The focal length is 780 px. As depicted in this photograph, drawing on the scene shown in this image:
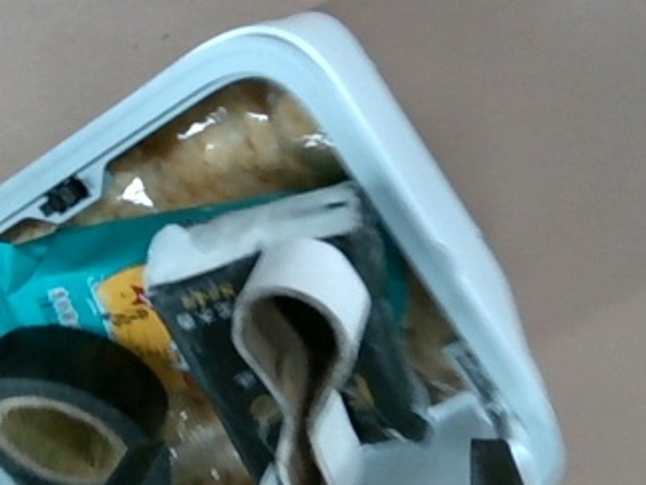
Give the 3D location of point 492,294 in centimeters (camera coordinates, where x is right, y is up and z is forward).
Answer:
(4.9, -1.5, 22.6)

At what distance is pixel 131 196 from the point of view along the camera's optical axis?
22.4 cm

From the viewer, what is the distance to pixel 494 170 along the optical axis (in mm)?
301

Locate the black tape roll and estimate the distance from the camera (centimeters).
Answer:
[55,419], 22.0 centimeters

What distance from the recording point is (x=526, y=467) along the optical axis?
0.658 ft

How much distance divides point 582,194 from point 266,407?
169 mm

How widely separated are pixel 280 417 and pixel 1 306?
0.087 meters

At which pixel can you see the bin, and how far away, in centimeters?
[417, 218], 18.4 centimeters

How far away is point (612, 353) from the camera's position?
0.324m

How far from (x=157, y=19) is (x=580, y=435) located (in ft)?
0.815

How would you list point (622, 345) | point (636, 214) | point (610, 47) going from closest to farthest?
point (610, 47)
point (636, 214)
point (622, 345)

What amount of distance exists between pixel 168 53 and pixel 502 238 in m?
0.150

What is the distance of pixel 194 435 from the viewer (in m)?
0.228

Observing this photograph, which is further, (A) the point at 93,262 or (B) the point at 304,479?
(A) the point at 93,262

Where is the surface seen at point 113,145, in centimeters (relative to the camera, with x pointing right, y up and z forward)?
(-4.9, 2.3, 18.7)

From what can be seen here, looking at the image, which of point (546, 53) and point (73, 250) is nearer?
point (73, 250)

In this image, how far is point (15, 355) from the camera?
0.683 ft

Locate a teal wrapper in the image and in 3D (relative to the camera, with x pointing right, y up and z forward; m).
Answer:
[67,280], at (-0.066, -0.010, 0.208)

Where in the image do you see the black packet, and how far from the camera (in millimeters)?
[208,316], 184 millimeters

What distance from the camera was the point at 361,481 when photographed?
22.5 cm

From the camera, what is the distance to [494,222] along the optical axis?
0.309m
